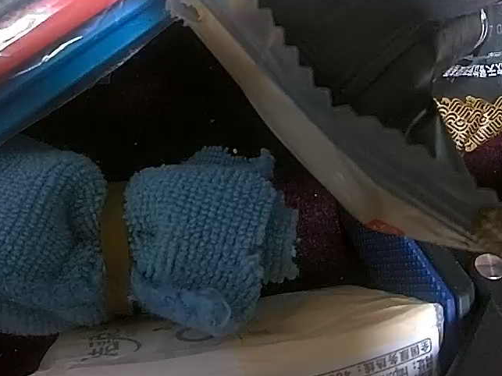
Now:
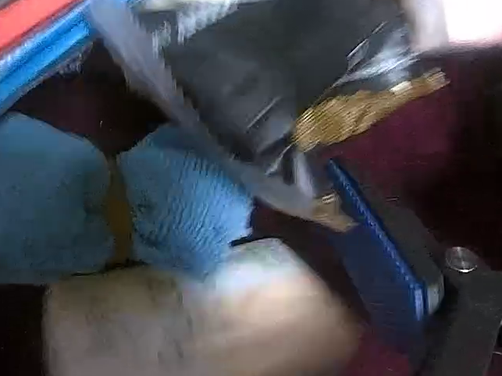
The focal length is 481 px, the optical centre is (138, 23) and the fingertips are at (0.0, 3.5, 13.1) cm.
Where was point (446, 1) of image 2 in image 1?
out of view
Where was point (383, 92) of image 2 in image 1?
[494, 102]
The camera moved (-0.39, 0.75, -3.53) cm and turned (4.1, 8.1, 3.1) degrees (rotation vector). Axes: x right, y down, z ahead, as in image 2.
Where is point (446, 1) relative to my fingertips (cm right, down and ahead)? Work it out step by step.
In image 1: out of view, so can't triangulate
Depth ~ 14.4 cm
Right of the camera ~ 10.8 cm
Down from the camera ~ -0.8 cm
Offset = (right, down, depth) - fingertips = (10.8, -0.8, 14.4) - (0.0, 3.5, 13.1) = (10.8, -4.3, 1.3) cm
Between the fingers? no
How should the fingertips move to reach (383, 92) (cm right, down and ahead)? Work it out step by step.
In image 1: (494, 102)
Lens distortion: too large to triangulate
Depth ~ 15.2 cm
Right of the camera ~ 8.6 cm
Down from the camera ~ 2.4 cm
Offset = (right, down, depth) - fingertips = (8.6, 2.4, 15.2) - (0.0, 3.5, 13.1) = (8.6, -1.1, 2.1) cm
Between the fingers? no
